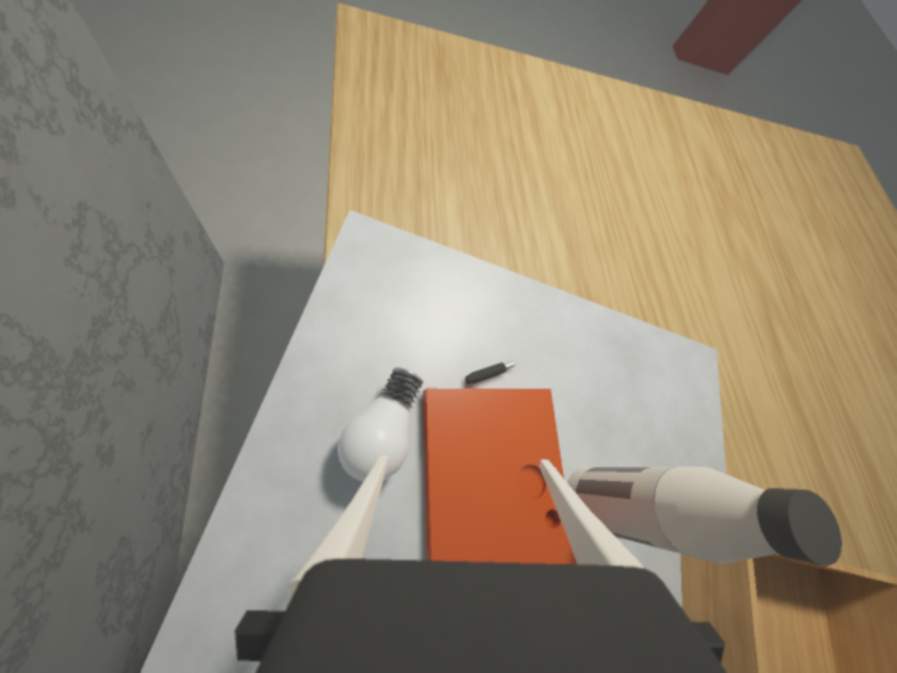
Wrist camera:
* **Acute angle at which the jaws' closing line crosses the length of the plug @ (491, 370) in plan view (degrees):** 23
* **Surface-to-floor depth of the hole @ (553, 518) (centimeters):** 1
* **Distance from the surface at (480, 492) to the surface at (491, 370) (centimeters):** 9
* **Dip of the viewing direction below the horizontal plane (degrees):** 65
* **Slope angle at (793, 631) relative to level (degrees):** 0
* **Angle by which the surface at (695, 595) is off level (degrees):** 90
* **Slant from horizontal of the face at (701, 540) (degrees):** 70
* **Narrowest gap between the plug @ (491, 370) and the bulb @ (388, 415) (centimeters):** 4
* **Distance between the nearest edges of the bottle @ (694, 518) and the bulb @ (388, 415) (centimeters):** 14
